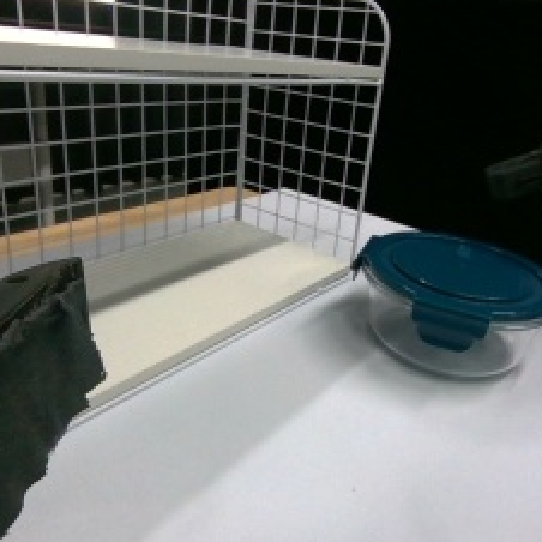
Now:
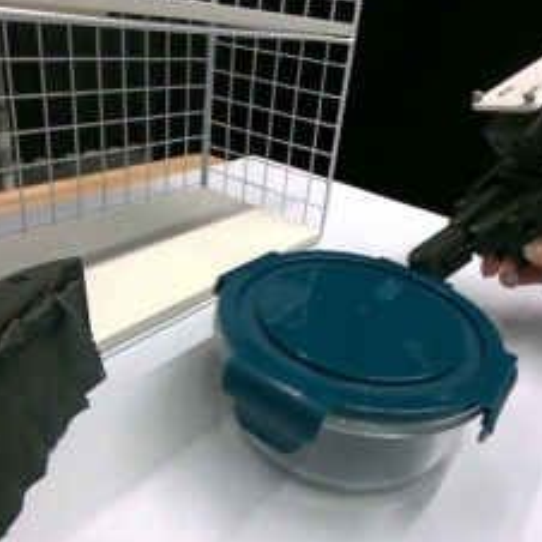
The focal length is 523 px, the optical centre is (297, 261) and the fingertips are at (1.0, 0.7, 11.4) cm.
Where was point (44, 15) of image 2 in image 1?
[96, 76]
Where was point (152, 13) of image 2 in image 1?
[191, 68]
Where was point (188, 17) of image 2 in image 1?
[224, 70]
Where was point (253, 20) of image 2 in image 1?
[284, 69]
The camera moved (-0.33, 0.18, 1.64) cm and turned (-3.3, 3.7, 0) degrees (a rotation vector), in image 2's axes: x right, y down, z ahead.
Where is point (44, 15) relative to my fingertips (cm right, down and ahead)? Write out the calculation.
In image 1: (96, 76)
Lens distortion: small
With the camera's turn undone = (96, 76) rotated by (3.3, -3.7, 0) degrees = (51, 36)
Parallax in y = 36 − 15 = 21 px
Pixels from centre = 36 − 261 = -225 px
Depth = (focal length × move down − pixels from centre × move ahead) ÷ parallax = (523 × 0.18 − (-225) × 1.64) ÷ 21 = (94.14 − (-369)) ÷ 21 = 463.14 ÷ 21 = 22.1 cm
Right of the camera ≈ -10.8 cm
Down from the camera ≈ -10.5 cm
From the fingertips = (right, down, depth) − fingertips = (-10.8, -10.5, 22.1) − (1.0, 0.7, 11.4) = (-11.8, -11.2, 10.7) cm
Between the fingers? no
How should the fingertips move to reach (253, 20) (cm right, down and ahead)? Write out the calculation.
In image 1: (284, 69)
Lens distortion: small, but the parallax is too slight for a reliable depth
Depth ≈ 32.7 cm
Right of the camera = (x − centre x) × depth ÷ focal length = (253 − 297) × 32.7 ÷ 523 = -2.8 cm
Down from the camera = (y − centre y) × depth ÷ focal length = (20 − 261) × 32.7 ÷ 523 = -15.1 cm
From the fingertips = (right, down, depth) − fingertips = (-2.8, -15.1, 32.7) − (1.0, 0.7, 11.4) = (-3.8, -15.8, 21.3) cm
Between the fingers? no
